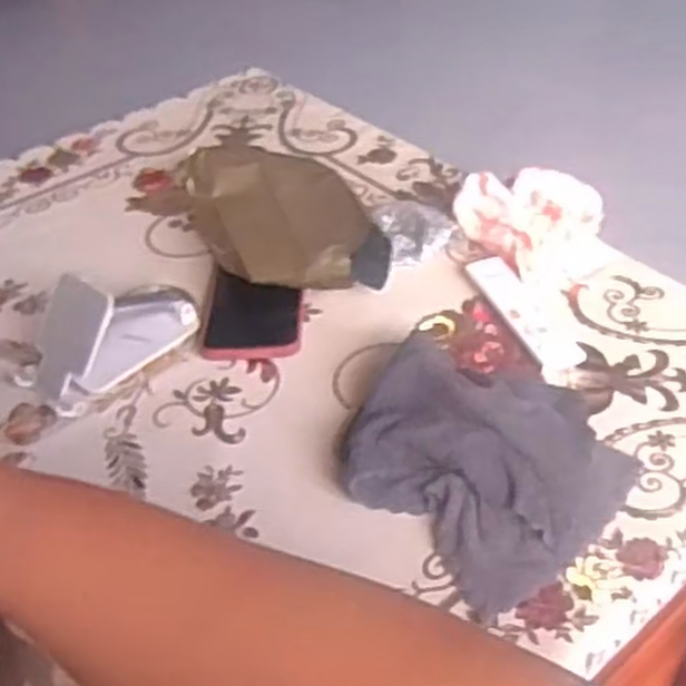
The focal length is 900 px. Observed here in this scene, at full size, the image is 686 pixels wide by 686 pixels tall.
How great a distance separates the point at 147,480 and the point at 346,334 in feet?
0.644

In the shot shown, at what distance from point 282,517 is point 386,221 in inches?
12.93

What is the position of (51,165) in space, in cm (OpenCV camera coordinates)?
(-30.5, -18.7, 96.6)

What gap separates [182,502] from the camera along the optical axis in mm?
609

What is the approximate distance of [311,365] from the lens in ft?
2.303

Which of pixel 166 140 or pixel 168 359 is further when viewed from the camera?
pixel 166 140

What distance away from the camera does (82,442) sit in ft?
2.152

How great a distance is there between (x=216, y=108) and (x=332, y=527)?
0.620 metres

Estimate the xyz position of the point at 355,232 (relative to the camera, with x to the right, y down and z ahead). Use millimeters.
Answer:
(11, -91, 735)

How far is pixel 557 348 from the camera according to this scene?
2.252ft

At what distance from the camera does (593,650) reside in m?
0.520

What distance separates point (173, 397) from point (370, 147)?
39.8 centimetres

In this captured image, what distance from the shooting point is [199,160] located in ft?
2.720

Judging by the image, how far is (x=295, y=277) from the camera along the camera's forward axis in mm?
706

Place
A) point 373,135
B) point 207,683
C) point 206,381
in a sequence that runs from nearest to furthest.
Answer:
point 207,683 < point 206,381 < point 373,135

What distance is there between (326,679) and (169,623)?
2.20 inches

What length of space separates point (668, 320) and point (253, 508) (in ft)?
1.210

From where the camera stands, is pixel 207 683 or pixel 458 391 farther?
pixel 458 391

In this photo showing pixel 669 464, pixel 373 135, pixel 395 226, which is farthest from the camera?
pixel 373 135

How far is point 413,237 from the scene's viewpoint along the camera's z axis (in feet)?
2.637

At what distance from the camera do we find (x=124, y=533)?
1.038ft

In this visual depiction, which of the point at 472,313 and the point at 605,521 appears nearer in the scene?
the point at 605,521

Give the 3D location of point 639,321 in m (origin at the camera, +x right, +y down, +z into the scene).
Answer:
(0.243, -0.018, 0.720)
